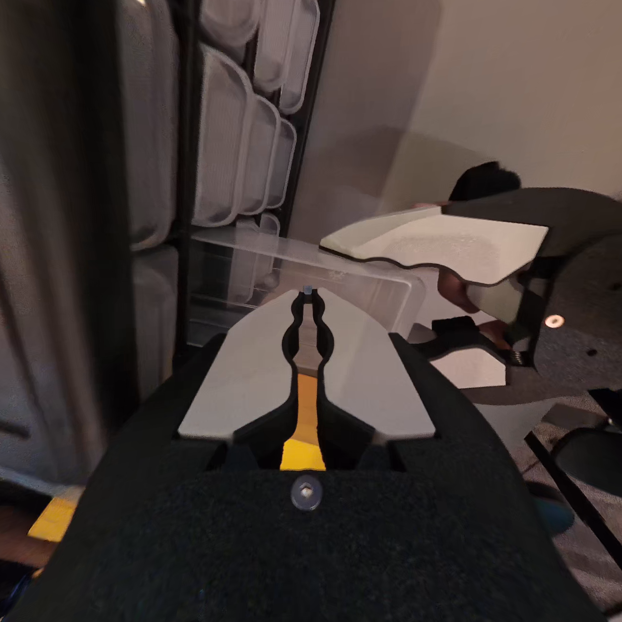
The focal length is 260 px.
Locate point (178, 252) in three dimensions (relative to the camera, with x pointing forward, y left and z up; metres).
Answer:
(0.104, 0.052, 0.023)

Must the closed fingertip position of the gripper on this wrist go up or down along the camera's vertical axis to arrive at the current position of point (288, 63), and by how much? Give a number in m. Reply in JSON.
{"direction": "up", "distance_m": 0.108}

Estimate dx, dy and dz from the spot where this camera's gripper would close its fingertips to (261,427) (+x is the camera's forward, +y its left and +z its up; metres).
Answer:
(-0.078, 0.011, -0.039)

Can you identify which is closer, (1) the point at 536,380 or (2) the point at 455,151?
(1) the point at 536,380

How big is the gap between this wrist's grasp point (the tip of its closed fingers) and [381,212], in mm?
135

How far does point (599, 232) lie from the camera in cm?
10.0

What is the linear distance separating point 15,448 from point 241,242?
0.095 meters

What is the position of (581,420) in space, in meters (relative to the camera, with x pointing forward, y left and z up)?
(1.115, -1.158, -0.469)

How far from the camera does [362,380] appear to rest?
3.02 inches

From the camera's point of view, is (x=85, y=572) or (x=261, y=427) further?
(x=261, y=427)

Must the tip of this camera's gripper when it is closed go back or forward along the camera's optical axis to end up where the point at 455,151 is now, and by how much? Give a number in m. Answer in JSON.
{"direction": "forward", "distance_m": 0.063}

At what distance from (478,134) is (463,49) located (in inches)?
2.15

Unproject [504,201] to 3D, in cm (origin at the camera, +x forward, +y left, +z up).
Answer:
(10.2, -7.6, 4.3)

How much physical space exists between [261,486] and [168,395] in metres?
0.039

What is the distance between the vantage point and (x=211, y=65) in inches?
3.28

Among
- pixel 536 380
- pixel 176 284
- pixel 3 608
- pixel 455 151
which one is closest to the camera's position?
pixel 176 284

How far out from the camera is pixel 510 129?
0.196 meters

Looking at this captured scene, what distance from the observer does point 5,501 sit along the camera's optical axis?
678mm

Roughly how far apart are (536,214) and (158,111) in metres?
0.129

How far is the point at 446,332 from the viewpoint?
146mm

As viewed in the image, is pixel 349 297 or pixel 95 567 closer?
pixel 95 567

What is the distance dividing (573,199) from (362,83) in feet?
0.570

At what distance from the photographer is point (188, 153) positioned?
0.088 metres

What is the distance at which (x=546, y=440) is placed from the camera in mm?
1219

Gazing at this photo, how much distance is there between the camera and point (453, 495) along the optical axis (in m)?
0.049

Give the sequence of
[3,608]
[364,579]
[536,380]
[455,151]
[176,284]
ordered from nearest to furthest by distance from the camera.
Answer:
1. [364,579]
2. [176,284]
3. [536,380]
4. [455,151]
5. [3,608]
